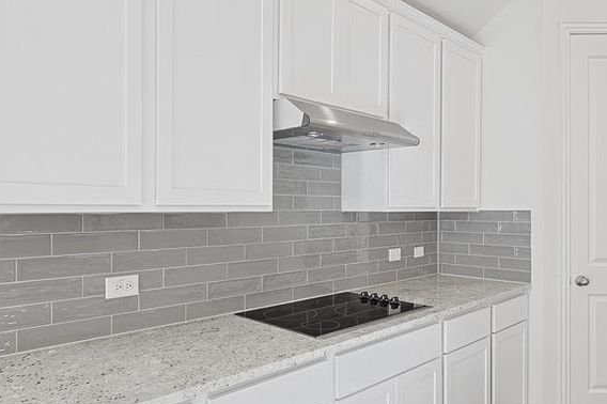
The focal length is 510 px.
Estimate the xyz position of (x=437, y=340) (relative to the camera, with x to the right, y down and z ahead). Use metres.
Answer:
(0.65, 0.67, 2.45)

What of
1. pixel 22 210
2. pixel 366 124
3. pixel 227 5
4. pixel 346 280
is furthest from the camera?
pixel 346 280

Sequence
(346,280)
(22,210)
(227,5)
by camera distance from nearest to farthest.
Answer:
1. (22,210)
2. (227,5)
3. (346,280)

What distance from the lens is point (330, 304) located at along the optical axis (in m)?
2.58

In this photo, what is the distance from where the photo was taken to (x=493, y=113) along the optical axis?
3.49 meters

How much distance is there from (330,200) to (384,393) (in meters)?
1.12

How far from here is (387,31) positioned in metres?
2.67

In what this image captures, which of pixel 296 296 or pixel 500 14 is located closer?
pixel 296 296

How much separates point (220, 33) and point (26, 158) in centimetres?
82

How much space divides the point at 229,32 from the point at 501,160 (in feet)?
7.42

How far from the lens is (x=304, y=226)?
271 centimetres

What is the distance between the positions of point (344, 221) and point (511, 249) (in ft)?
4.12

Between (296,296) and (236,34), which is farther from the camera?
(296,296)

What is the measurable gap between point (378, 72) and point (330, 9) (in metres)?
0.44

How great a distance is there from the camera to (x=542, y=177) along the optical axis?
3287 mm

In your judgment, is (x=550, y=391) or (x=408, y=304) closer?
(x=408, y=304)

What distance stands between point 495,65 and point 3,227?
3.09 metres

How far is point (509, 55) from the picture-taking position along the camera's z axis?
343cm

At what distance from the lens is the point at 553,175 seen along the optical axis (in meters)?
3.28

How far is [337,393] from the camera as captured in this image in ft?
6.28

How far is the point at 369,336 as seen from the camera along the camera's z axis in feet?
6.65

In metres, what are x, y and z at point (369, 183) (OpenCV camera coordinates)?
(0.36, -0.10, 2.82)

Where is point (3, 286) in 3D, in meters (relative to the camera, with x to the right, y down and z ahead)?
(-0.98, 0.28, 1.65)
